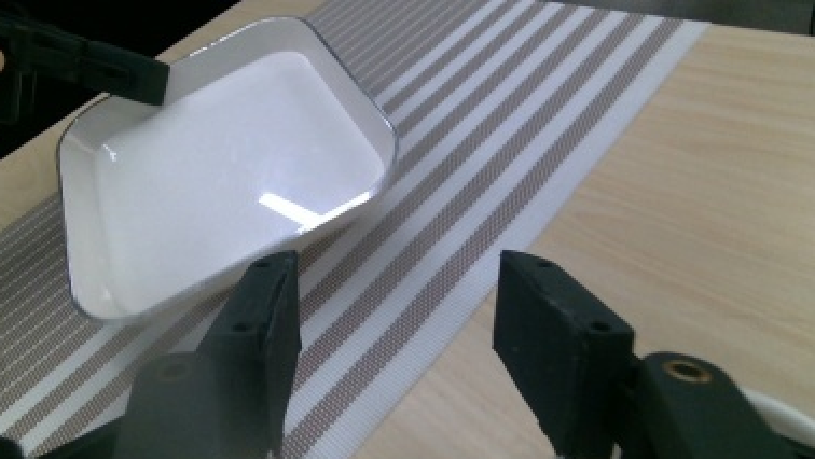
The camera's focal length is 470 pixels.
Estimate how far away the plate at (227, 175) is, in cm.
21.9
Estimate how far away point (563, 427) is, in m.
0.08
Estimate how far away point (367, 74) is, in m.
0.34
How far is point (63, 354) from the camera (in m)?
0.24
